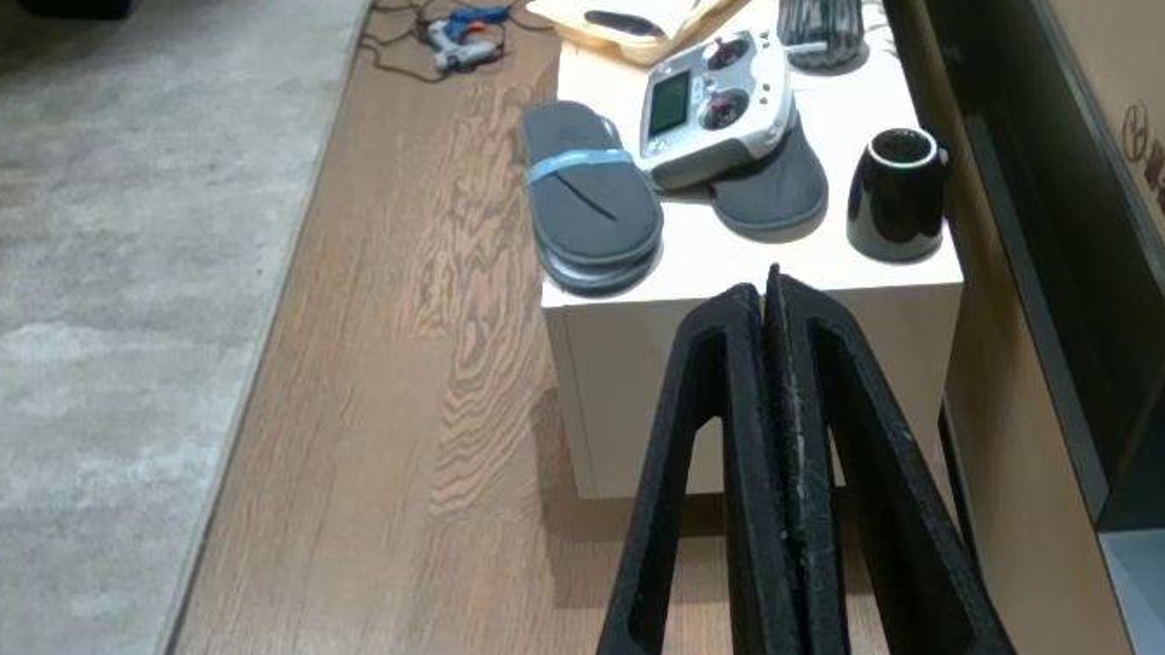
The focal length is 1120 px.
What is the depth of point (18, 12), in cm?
223.4
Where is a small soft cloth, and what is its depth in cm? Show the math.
Position in the image: (597, 210)
Edge pixels: (530, 205), (650, 187)
Size in the image = √((650 - 530)² + (205 - 187)²) = 121 px
True size ≈ 11.3 cm
Depth = focal length · true size / size in the image = 1120 · 11.3 / 121 = 104.6 cm
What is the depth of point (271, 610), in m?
1.270
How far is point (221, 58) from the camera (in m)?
2.083
